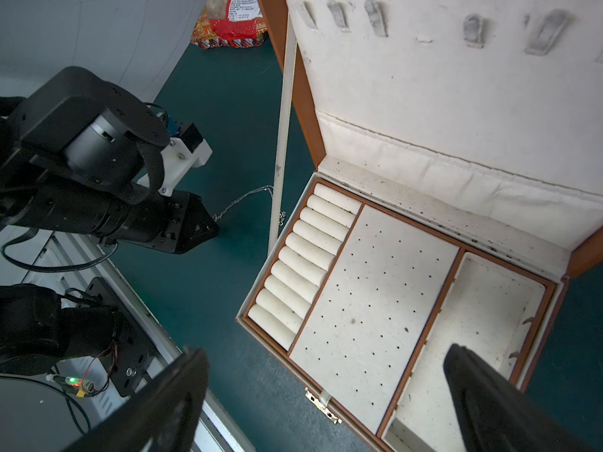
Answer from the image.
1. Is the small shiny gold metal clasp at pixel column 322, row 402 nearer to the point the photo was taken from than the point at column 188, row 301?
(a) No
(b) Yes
b
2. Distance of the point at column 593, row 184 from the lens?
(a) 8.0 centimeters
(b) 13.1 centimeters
b
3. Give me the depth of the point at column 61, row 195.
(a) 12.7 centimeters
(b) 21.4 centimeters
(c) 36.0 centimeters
b
